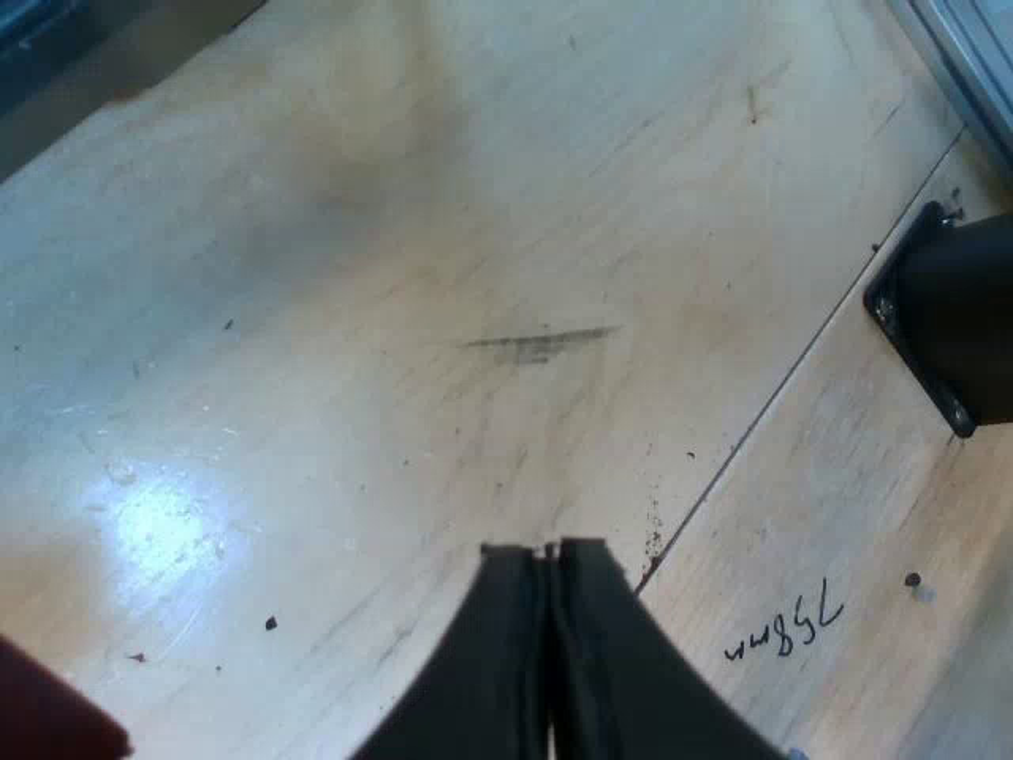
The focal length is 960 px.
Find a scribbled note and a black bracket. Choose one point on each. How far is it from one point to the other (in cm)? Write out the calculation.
Scribbled note: at (785, 627), depth ≈ 40.5 cm
Black bracket: at (950, 311), depth ≈ 43.0 cm
Difference in the image plane ≈ 15.7 cm
Depth difference = 43.0 − 40.5 = 2.5 cm
Straight-line distance = √(difference in the image plane² + depth difference²) = √(15.7² + 2.5²) = 15.9 cm
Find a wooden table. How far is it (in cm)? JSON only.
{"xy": [396, 238], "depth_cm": 33.5}
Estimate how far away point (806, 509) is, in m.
0.419
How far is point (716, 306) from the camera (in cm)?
40.7
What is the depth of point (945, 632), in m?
0.455
